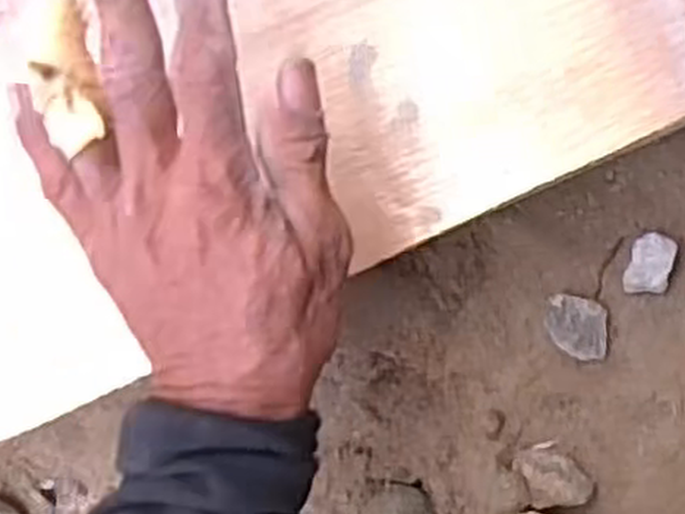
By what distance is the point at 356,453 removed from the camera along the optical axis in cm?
48.9

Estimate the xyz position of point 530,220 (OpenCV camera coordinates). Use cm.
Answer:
(9.4, -1.8, 46.2)

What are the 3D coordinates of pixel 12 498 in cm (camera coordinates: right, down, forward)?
(-17.1, 12.6, 53.2)

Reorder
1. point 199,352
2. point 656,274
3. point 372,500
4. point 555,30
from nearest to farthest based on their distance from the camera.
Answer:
point 199,352, point 555,30, point 656,274, point 372,500

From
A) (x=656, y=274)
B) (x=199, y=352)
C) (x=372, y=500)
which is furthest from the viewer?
(x=372, y=500)

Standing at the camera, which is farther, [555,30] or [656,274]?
[656,274]

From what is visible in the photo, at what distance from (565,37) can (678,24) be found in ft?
0.157

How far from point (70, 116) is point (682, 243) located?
28.5 centimetres

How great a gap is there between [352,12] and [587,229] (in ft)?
0.511

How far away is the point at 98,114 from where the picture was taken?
0.337m

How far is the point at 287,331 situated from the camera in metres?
0.332

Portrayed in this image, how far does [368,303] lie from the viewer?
47.8 cm

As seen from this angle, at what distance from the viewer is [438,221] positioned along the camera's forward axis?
16.13 inches

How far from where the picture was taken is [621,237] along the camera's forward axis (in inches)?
17.87

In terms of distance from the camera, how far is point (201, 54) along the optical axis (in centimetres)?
32.1

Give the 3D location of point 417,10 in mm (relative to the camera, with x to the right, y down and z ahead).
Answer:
(33, -109, 411)

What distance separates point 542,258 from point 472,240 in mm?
36

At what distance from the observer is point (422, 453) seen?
0.480m

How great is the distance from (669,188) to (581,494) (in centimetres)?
15.4

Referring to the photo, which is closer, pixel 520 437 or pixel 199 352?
pixel 199 352

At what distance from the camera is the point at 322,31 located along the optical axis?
41.8 cm

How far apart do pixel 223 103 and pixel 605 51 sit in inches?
6.61
